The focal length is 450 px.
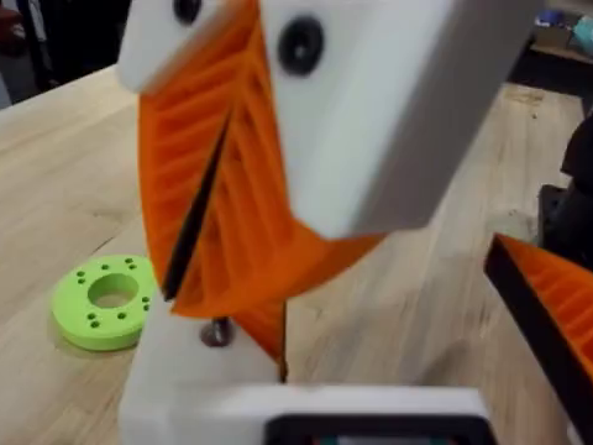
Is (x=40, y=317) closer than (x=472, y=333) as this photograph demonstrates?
Yes

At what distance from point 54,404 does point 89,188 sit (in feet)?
0.86

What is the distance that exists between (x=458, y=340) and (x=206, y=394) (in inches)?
12.65

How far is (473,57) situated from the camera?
8.3 cm

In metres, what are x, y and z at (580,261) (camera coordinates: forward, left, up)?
(0.439, -0.269, -0.037)

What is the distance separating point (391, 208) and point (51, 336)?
32.6 centimetres

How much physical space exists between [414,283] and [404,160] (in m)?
0.35

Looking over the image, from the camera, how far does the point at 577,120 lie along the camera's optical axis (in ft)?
2.50

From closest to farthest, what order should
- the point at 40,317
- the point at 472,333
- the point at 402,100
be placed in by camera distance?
the point at 402,100, the point at 40,317, the point at 472,333

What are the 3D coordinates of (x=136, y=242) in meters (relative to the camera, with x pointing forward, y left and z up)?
(0.423, 0.153, -0.019)

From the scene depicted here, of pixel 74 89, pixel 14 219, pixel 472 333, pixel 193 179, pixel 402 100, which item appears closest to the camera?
pixel 402 100

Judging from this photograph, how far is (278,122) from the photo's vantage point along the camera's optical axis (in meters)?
0.10

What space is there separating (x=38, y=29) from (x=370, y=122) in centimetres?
281.7

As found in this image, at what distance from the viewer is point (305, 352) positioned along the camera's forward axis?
1.127 feet

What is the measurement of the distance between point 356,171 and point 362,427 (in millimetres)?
48

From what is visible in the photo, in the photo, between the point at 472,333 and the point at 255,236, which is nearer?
the point at 255,236

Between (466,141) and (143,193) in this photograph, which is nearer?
(466,141)

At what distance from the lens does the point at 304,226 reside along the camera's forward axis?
0.10 m

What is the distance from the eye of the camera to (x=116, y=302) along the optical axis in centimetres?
36.2

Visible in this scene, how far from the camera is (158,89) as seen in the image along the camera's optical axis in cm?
13.6

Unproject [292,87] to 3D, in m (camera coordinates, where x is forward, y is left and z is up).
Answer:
(0.092, 0.001, 0.028)

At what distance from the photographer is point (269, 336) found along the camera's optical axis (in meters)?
0.16

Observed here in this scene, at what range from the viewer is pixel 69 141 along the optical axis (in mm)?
565
